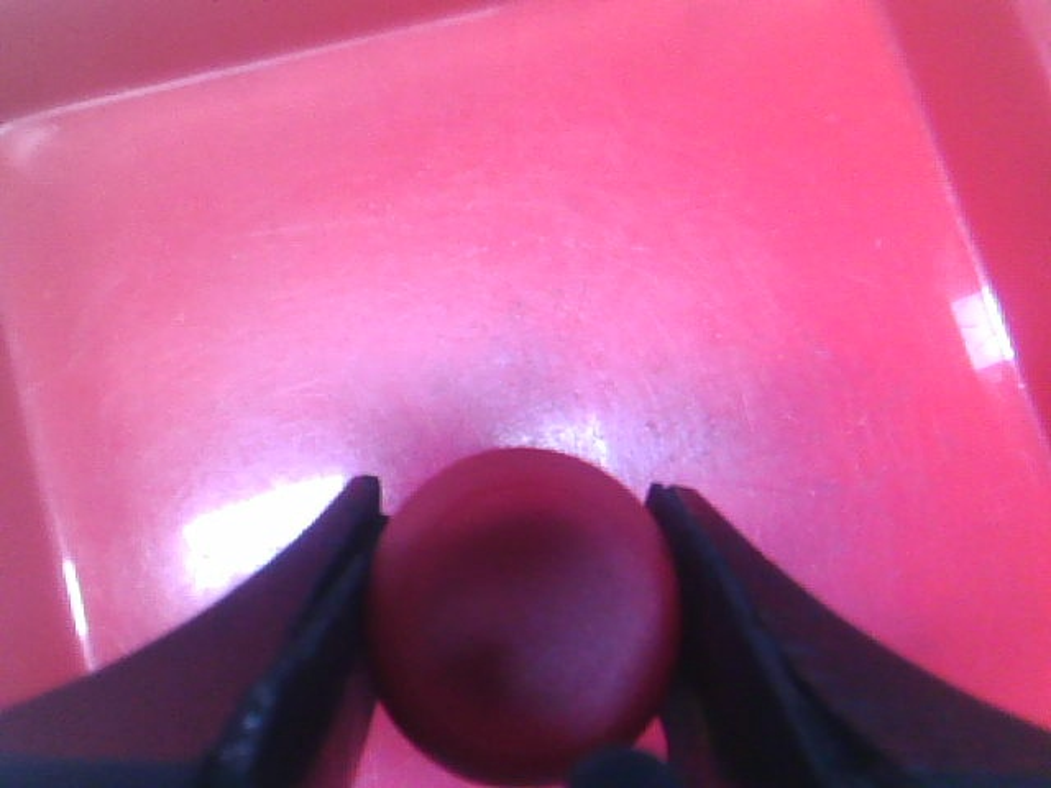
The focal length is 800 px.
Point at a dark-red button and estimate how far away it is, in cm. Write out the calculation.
Position in the image: (523, 591)
Opposite edges: (368, 616), (679, 616)
Size in the image = 679 - 368 = 311 px
Actual size ~ 3.8 cm
Distance = focal length * actual size / size in the image = 800 * 3.8 / 311 = 9.8 cm
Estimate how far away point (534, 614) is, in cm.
9.6
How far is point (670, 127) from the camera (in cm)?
19.2
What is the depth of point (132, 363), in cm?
17.3
